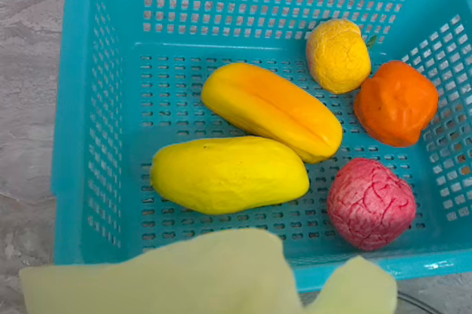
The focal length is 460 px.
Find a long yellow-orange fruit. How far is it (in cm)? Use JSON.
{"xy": [249, 95], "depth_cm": 38.9}
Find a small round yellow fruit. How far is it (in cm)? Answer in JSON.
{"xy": [336, 46], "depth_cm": 42.1}
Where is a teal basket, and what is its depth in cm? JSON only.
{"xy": [181, 4], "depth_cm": 41.3}
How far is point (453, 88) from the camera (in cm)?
43.6
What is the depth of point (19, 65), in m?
0.396
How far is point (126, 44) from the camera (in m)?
0.421
